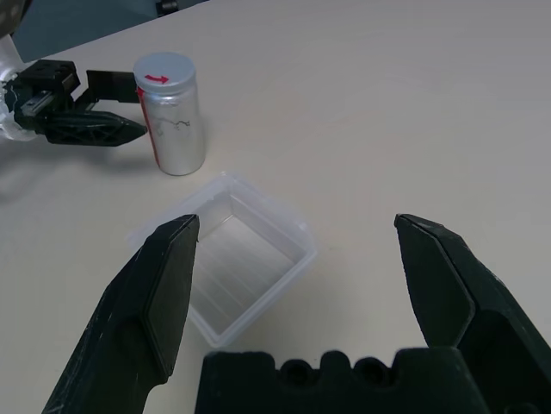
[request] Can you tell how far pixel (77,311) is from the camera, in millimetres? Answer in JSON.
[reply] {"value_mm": 257}
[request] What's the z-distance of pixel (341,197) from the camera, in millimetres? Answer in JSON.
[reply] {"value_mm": 310}
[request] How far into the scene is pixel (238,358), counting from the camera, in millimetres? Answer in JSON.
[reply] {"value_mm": 62}
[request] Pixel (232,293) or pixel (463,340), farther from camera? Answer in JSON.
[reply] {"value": "pixel (232,293)"}
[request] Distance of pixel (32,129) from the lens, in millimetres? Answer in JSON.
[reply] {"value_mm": 272}
